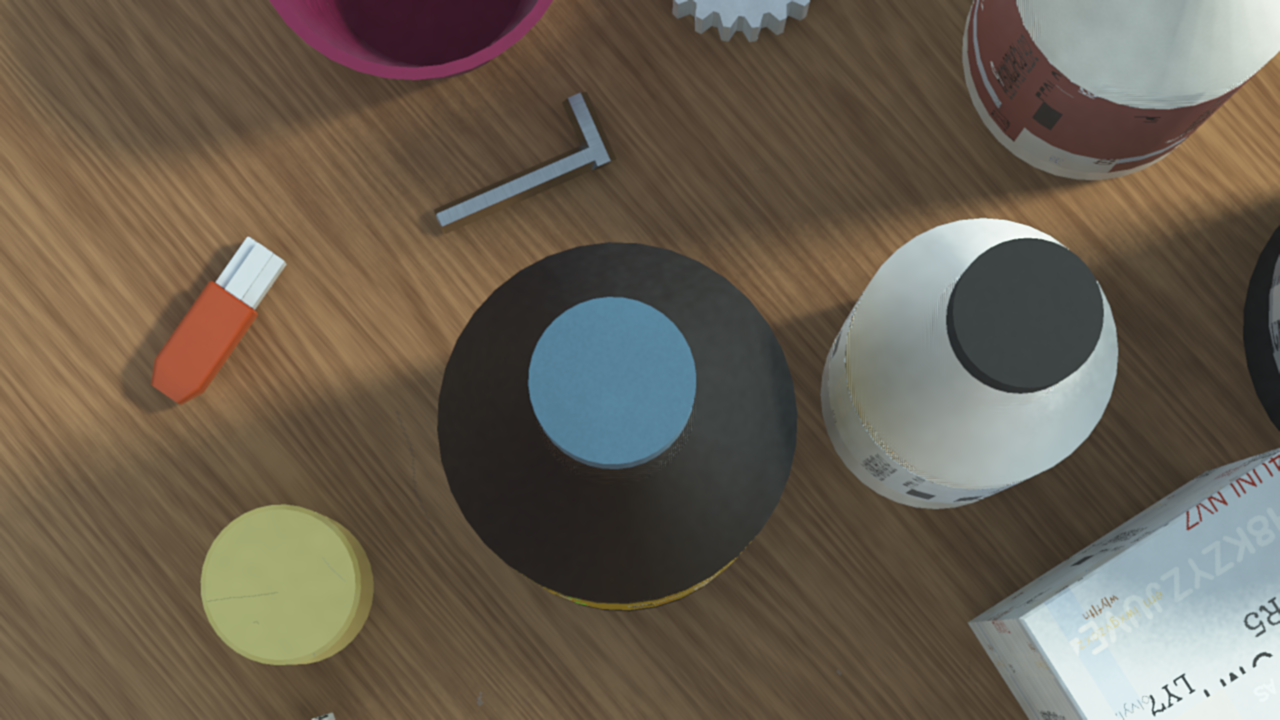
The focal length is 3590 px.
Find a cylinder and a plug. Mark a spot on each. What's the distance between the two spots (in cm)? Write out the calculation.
Cylinder: at (286, 585), depth ≈ 89.5 cm
Plug: at (215, 323), depth ≈ 93.3 cm
Gap in the image plane ≈ 6.9 cm
Depth gap = 93.3 - 89.5 = 3.8 cm
Distance = √(gap in the image plane² + depth gap²) = √(6.9² + 3.8²) = 7.9 cm
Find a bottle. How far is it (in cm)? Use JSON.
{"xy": [969, 364], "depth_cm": 71.8}
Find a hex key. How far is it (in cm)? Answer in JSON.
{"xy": [539, 174], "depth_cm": 94.1}
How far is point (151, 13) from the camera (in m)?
0.951
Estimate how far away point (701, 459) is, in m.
0.714
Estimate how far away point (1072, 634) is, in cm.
80.8
